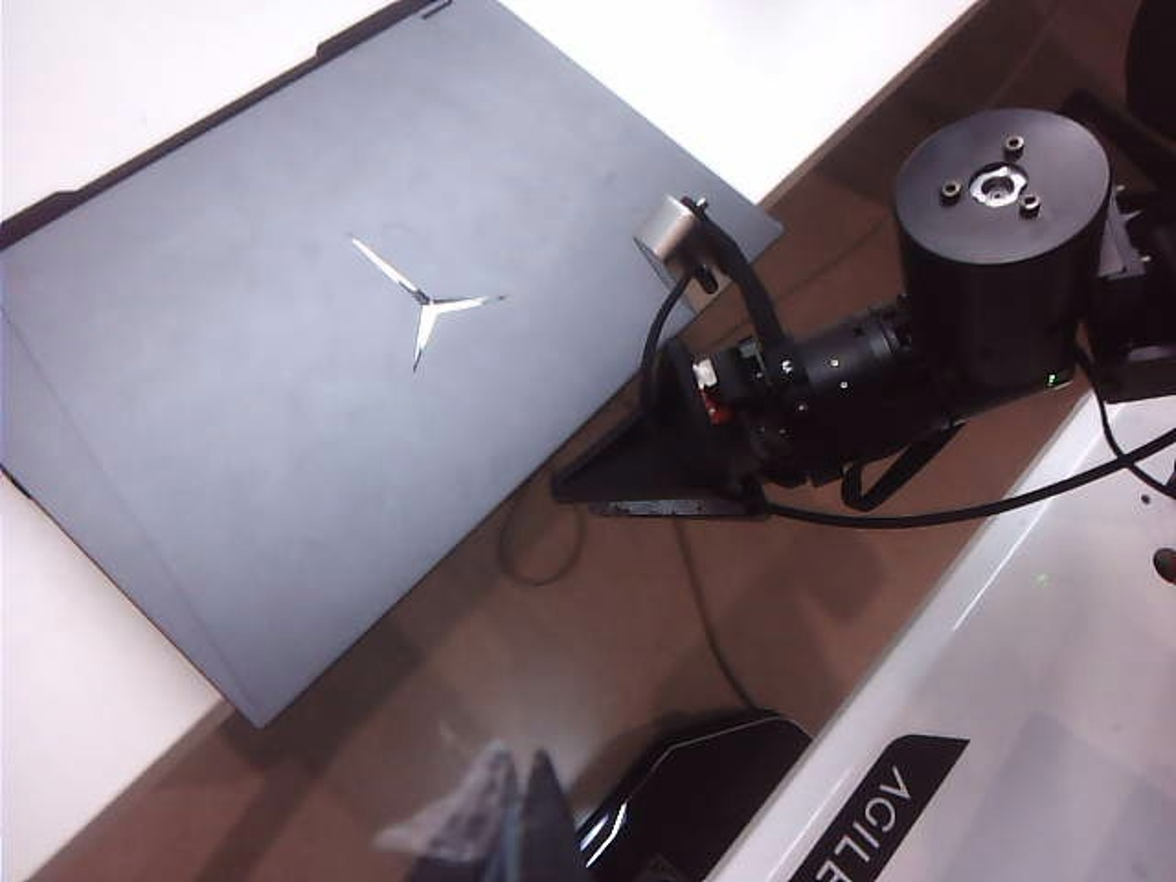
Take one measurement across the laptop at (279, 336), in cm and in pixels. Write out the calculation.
Physical size ≈ 36.4 cm
Edges: (72, 537), (567, 60)
Size in pixels = √((567 - 72)² + (537 - 60)²) = 687 px
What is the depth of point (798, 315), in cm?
140.2
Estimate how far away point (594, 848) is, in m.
0.98
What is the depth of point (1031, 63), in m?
1.77
